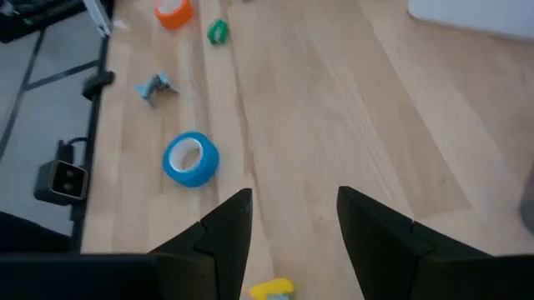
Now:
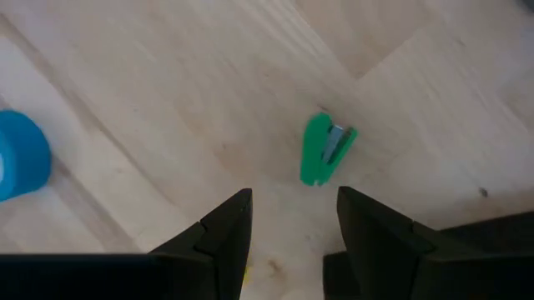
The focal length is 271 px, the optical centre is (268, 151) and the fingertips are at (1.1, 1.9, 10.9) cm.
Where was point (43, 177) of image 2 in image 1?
[202, 182]
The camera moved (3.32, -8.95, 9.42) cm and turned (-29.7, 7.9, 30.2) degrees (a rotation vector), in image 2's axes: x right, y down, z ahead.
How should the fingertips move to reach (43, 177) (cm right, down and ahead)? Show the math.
Same point in image 1: (202, 182)
Lens distortion: small
With the camera's turn undone = (202, 182) rotated by (29.7, -7.9, -30.2) degrees = (146, 84)
Shift in x = 146 − 43 = 103 px
Pixels from centre = 146 − 268 = -122 px
Depth = (focal length × move right − pixels from centre × move ahead) ÷ shift = (271 × 3.32 − (-122) × 9.42) ÷ 103 = (899.72 − (-1149.24)) ÷ 103 = 2048.96 ÷ 103 = 19.9 cm
Right of the camera ≈ -16.7 cm
Down from the camera ≈ 1.9 cm
From the fingertips = (right, down, depth) − fingertips = (-16.7, 1.9, 19.9) − (1.1, 1.9, 10.9) = (-17.8, 0.0, 9.0) cm
Between the fingers? no
